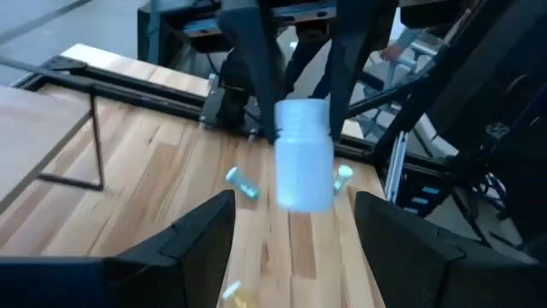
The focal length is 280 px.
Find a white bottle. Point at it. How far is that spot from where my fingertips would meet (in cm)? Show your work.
Where the fingertips would meet: at (300, 204), depth ≈ 11.0 cm
White bottle: at (304, 148), depth ≈ 15.0 cm
Ahead = object depth − fingertip depth = 15.0 − 11.0 = 4.0 cm
Right of the fingertips ≈ 0.6 cm
Down from the fingertips ≈ -2.3 cm
Distance = √(ahead² + right² + down²) = √(4.0² + 0.6² + (-2.3)²) = 4.7 cm
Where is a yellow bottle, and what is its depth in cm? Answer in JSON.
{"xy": [232, 294], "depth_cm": 34.4}
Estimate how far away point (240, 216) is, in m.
0.451
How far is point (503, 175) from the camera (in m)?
2.226
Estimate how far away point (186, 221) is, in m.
0.077
